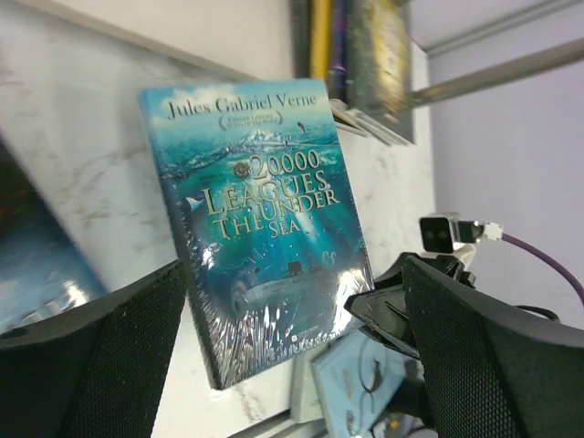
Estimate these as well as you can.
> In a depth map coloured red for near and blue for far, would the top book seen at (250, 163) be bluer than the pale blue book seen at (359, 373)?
No
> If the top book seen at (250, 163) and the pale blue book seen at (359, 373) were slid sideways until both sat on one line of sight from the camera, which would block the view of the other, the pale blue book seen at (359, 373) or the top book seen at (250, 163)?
The top book
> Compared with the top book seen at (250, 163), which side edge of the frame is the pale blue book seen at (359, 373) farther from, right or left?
Left
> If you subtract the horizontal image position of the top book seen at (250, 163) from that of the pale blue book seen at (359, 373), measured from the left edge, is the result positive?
Yes
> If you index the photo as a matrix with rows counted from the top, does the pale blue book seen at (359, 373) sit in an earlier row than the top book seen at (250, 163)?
No
